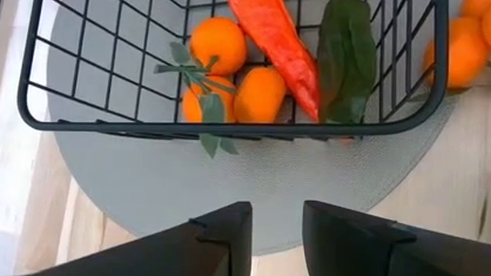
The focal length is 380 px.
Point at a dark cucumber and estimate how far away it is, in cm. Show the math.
Pixel: (345, 52)
Opposite edges: (316, 55), (376, 55)
Apparent span = 376 − 316 = 60 px
True span ≈ 3.7 cm
Distance = focal length × true span ÷ apparent span = 380 × 3.7 ÷ 60 = 23.4 cm
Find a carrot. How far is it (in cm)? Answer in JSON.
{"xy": [275, 29], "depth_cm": 27.3}
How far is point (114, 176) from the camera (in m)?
0.333
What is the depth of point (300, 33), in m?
0.304
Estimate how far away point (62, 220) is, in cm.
34.1
